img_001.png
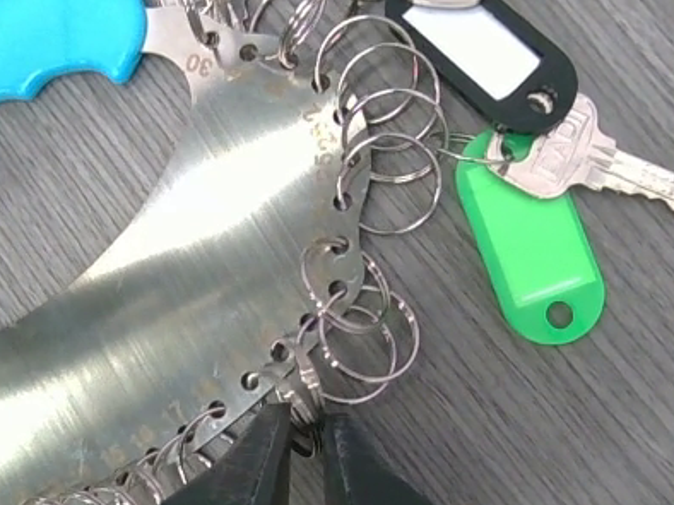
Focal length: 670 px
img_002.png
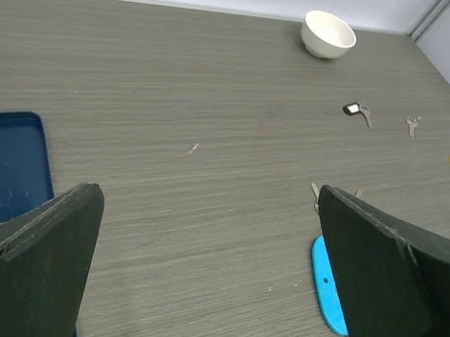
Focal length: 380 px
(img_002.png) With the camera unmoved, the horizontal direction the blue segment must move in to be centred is left.
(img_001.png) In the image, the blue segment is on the left.
